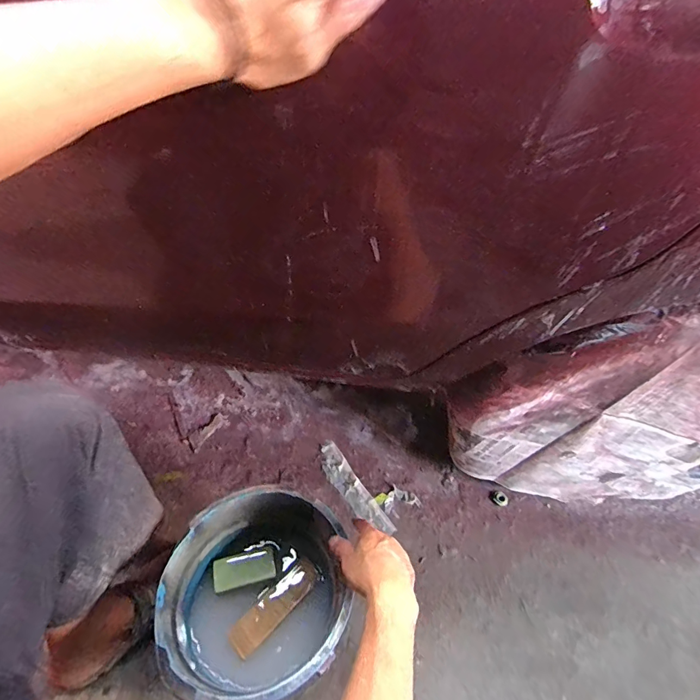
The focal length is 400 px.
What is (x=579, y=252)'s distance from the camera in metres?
0.427

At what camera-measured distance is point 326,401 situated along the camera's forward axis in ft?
3.505

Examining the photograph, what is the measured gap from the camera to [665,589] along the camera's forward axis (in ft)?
2.581

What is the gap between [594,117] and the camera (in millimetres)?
339

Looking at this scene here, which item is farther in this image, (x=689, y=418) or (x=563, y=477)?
(x=563, y=477)

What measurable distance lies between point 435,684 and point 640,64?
82.5 centimetres

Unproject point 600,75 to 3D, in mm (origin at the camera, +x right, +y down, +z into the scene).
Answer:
(199, -218, 320)

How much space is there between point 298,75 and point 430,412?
823 mm

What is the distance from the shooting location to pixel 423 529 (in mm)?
849

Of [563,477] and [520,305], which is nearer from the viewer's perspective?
[520,305]

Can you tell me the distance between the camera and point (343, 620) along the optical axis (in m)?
0.522

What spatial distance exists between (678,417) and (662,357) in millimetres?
167

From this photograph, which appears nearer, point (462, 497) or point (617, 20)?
point (617, 20)

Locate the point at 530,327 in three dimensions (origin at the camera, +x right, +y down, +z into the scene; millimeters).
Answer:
(232, -28, 517)

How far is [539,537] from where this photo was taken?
868mm

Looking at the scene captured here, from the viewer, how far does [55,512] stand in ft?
1.306

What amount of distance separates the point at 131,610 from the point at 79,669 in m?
0.091

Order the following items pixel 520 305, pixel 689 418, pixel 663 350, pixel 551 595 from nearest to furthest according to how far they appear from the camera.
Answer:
pixel 520 305, pixel 663 350, pixel 689 418, pixel 551 595

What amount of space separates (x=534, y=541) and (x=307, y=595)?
499mm

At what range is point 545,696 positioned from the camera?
63.4 cm

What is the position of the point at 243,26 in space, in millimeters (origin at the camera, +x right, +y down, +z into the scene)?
(-73, -221, 276)

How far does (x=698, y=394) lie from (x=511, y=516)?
445 millimetres

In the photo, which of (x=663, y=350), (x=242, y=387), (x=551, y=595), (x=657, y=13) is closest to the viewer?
(x=657, y=13)
